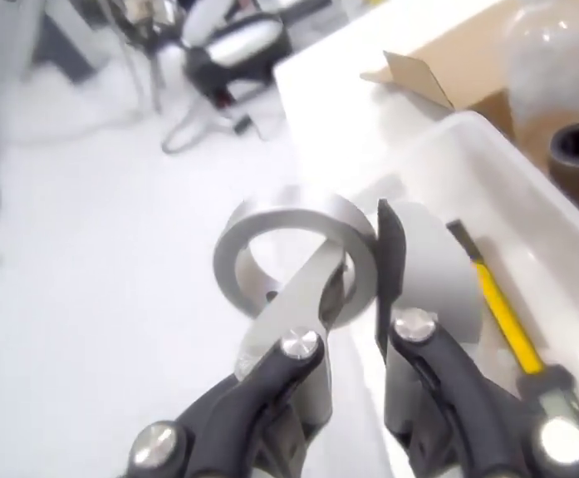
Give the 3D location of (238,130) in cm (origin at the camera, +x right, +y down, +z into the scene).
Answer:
(-31.9, -66.7, 257.7)

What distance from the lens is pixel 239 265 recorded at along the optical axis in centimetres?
12.6

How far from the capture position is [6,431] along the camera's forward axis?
1.829 metres

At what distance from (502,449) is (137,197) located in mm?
2778

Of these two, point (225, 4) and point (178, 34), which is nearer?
point (225, 4)

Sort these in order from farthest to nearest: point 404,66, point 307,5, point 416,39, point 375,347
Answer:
point 307,5 > point 416,39 > point 404,66 > point 375,347

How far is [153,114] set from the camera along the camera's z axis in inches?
138.85

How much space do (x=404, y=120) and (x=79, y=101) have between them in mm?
4909

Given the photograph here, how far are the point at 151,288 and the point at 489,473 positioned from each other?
2.017 metres

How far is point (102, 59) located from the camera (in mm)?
4686

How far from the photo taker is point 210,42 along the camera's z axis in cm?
274.2

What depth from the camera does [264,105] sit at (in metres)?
2.644

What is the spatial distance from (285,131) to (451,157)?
6.650ft

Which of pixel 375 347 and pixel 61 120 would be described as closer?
pixel 375 347

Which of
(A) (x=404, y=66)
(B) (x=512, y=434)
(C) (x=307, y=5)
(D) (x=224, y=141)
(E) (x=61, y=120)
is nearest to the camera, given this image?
(B) (x=512, y=434)

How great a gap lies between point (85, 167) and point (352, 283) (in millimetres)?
3800

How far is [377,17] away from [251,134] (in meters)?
1.749

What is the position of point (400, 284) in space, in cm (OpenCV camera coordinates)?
(2.7, 1.2, 9.7)

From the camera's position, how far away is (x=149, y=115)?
354.1cm

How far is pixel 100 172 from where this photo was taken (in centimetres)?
324.9

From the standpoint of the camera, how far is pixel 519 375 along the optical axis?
25.5 centimetres

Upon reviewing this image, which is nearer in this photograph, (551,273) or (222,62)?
(551,273)

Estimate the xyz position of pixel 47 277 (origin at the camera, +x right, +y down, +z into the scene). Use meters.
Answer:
(-1.393, 0.227, 2.562)
